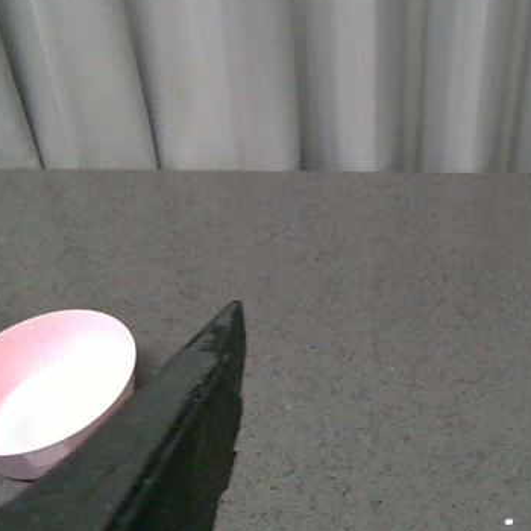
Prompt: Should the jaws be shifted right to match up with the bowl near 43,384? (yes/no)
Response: no

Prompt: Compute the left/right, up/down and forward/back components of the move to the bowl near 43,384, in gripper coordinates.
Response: left: 24.0 centimetres; down: 28.3 centimetres; forward: 23.1 centimetres

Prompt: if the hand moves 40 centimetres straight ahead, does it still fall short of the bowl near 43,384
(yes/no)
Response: no

